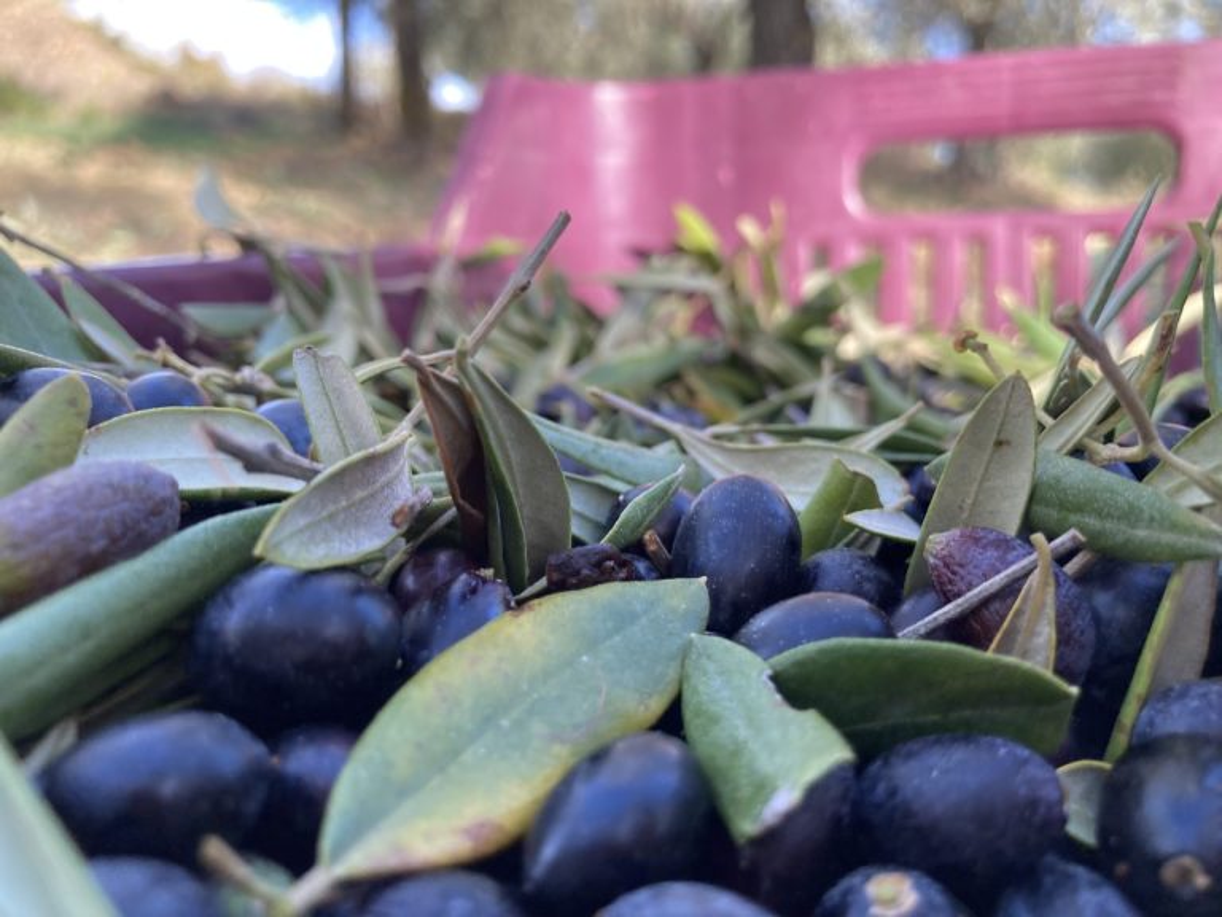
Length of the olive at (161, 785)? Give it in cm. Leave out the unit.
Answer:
2
